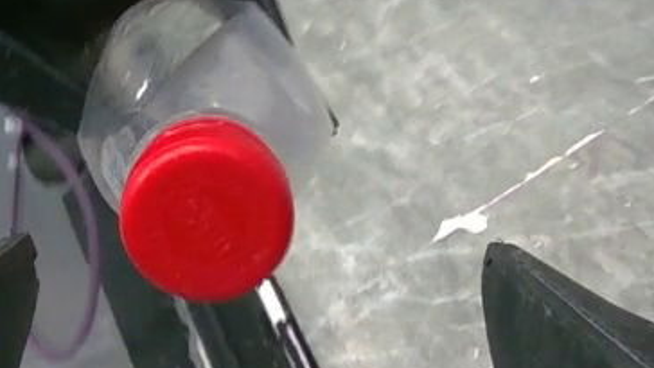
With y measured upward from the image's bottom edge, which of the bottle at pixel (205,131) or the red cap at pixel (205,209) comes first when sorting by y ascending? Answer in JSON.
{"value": "the red cap"}
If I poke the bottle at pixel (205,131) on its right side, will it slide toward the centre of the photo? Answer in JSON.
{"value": "no"}
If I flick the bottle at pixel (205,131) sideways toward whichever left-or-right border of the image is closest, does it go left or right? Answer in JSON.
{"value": "left"}
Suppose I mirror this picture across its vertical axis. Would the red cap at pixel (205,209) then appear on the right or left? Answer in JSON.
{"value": "right"}
